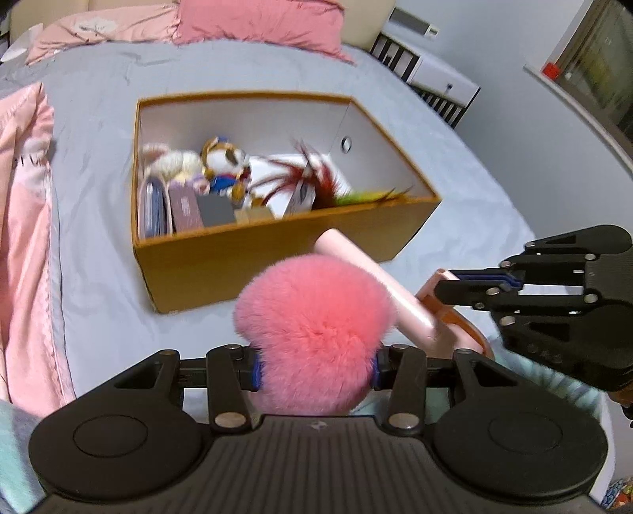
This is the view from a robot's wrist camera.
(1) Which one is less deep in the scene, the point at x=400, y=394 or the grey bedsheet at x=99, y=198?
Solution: point at x=400, y=394
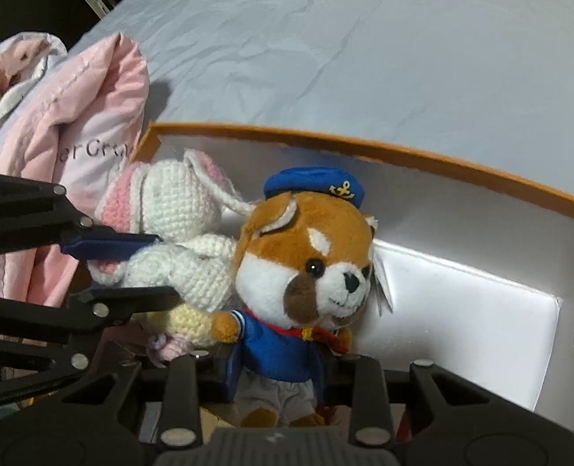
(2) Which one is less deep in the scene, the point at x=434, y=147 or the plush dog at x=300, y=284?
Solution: plush dog at x=300, y=284
